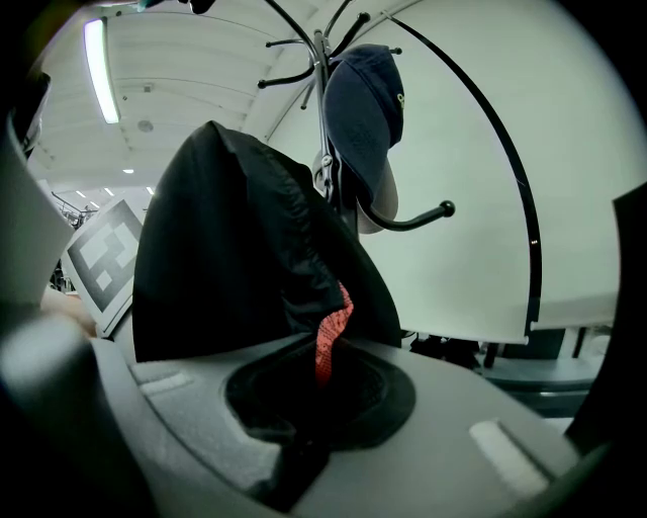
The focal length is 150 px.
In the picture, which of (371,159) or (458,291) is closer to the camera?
(371,159)

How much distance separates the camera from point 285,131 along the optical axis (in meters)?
1.21

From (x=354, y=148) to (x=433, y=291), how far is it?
45.4 centimetres

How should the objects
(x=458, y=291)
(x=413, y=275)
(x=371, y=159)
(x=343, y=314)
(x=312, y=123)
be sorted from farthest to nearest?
(x=312, y=123) > (x=413, y=275) > (x=458, y=291) > (x=371, y=159) > (x=343, y=314)

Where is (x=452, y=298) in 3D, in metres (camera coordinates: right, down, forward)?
(0.358, 0.116, 0.350)

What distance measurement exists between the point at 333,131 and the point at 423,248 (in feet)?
1.44

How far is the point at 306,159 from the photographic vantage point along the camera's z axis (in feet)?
2.99

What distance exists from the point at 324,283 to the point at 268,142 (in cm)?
219.9

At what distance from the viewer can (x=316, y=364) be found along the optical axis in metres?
0.09

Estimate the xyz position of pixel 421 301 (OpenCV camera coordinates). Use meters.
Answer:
(0.298, 0.138, 0.420)

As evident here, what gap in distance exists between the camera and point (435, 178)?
14.79 inches

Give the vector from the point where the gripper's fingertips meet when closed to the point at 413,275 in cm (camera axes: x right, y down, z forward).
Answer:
(28.7, 0.4, 33.4)

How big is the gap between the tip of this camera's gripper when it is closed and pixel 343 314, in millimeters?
27

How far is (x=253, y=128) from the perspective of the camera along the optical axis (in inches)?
57.62

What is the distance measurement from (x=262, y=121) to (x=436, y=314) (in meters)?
2.28

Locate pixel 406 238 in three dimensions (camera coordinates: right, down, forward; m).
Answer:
(0.265, -0.063, 0.458)

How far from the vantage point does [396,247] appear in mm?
486

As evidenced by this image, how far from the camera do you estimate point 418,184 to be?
0.42 meters

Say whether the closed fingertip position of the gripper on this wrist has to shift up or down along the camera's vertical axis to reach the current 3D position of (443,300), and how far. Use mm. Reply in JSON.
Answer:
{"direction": "down", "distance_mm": 72}

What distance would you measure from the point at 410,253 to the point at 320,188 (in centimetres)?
36.4

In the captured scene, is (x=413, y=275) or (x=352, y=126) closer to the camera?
(x=352, y=126)

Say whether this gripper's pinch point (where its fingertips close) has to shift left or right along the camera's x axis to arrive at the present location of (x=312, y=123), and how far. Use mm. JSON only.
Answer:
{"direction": "left", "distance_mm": 79}

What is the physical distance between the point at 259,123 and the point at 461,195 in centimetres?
212.8

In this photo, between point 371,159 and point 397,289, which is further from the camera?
point 397,289

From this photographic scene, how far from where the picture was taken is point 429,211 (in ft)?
0.51

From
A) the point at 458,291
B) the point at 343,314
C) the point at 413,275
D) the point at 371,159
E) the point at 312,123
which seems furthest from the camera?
the point at 312,123

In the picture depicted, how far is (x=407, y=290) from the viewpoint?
454mm
